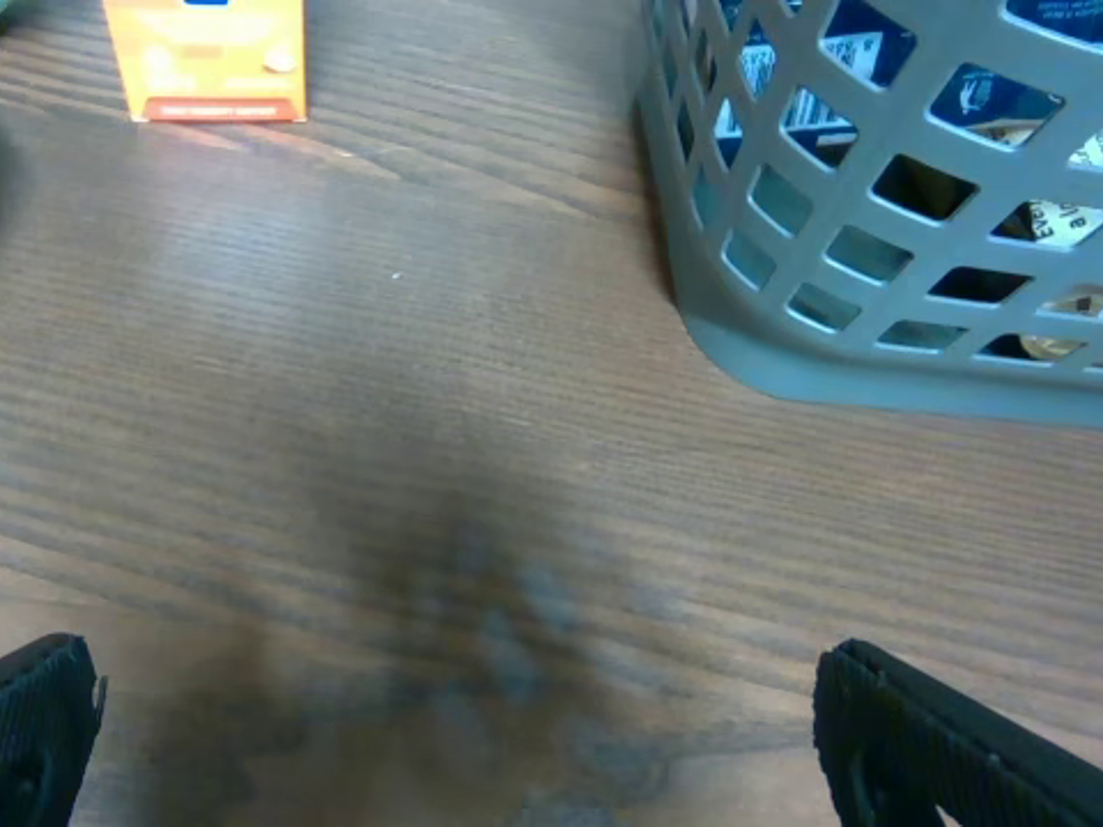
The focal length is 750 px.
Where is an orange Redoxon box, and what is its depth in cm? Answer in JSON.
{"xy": [210, 53], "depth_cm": 27.0}
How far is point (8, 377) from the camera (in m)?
0.22
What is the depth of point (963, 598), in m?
0.23
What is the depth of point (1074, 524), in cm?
24.7
